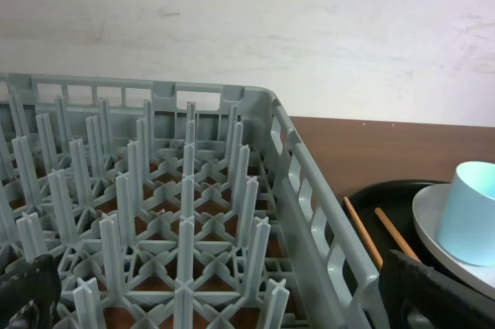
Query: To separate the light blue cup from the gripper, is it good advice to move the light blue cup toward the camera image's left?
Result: no
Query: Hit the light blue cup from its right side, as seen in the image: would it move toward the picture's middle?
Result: yes
